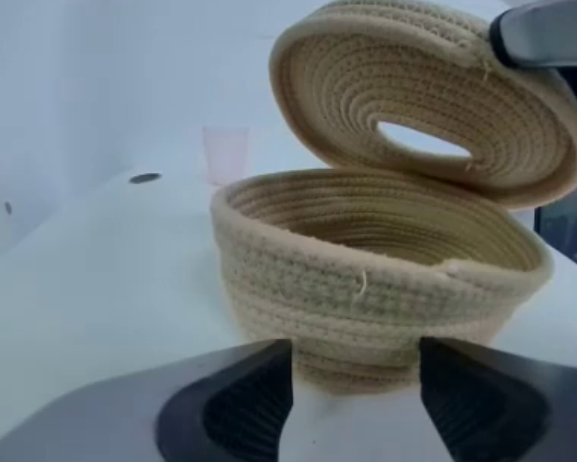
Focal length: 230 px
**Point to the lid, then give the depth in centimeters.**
(430, 94), 9 cm

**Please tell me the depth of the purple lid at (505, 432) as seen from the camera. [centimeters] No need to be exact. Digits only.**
Not in this picture.

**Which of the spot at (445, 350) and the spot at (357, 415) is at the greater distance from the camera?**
spot at (357, 415)

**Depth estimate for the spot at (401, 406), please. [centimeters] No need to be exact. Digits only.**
9

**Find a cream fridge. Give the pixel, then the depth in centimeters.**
Not visible.

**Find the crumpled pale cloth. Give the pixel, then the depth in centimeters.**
Not in view.

